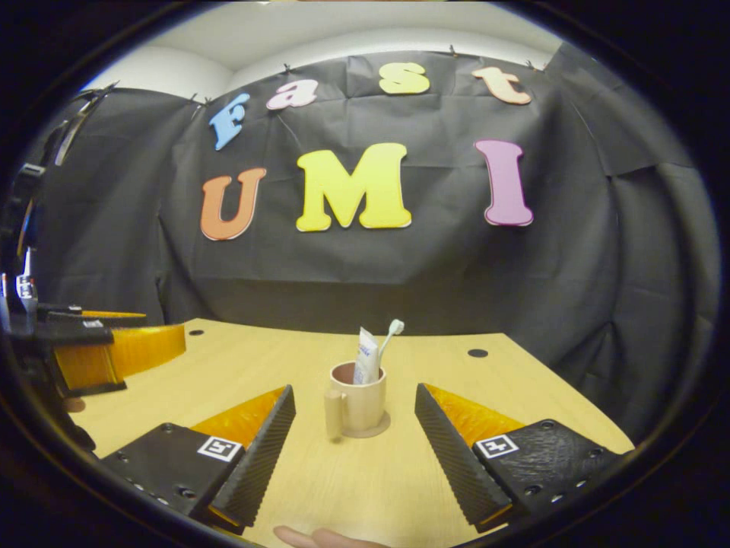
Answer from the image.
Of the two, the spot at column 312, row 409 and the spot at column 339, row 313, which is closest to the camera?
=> the spot at column 312, row 409
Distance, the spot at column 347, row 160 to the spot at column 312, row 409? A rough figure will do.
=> about 765 mm
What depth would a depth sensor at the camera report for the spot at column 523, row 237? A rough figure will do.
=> about 573 mm
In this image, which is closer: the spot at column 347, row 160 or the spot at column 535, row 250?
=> the spot at column 535, row 250
